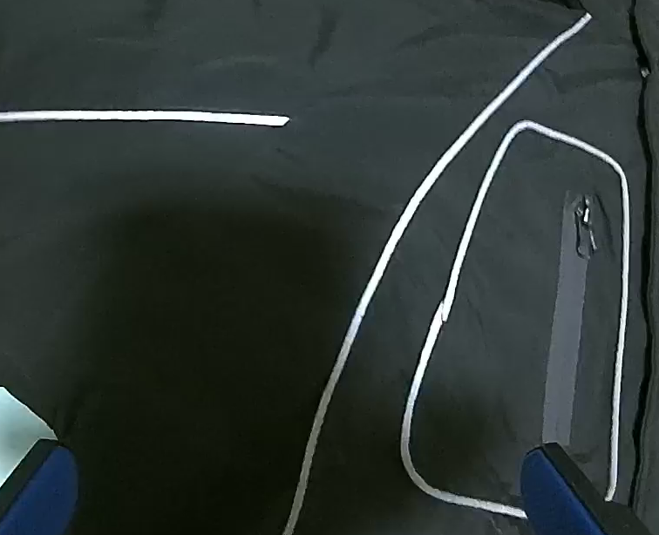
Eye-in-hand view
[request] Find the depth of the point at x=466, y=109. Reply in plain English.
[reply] The depth of the point at x=466, y=109 is 23.0 cm.
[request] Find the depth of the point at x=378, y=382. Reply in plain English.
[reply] The depth of the point at x=378, y=382 is 19.4 cm.
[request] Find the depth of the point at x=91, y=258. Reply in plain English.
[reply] The depth of the point at x=91, y=258 is 18.5 cm.
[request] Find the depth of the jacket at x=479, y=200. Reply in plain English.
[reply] The depth of the jacket at x=479, y=200 is 21.9 cm.
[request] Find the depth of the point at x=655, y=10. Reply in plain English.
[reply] The depth of the point at x=655, y=10 is 26.7 cm.
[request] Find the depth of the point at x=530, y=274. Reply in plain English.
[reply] The depth of the point at x=530, y=274 is 21.5 cm.
